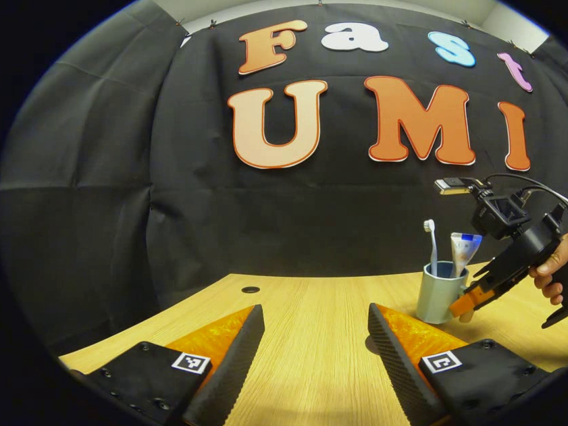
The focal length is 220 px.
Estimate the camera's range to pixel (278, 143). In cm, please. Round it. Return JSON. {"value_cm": 61}
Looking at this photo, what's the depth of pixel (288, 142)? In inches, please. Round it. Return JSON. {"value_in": 24}
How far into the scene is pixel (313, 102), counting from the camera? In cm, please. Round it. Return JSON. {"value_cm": 57}
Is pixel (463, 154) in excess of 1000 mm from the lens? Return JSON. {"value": false}
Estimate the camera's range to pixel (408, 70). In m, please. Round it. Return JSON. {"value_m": 0.48}
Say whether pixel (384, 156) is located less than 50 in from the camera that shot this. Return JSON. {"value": true}
